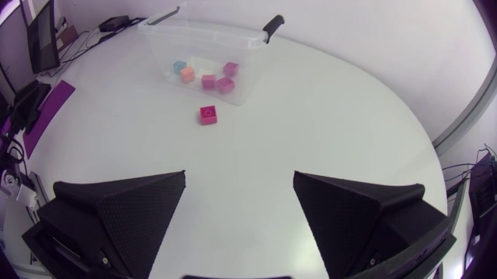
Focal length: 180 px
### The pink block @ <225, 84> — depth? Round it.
14 inches

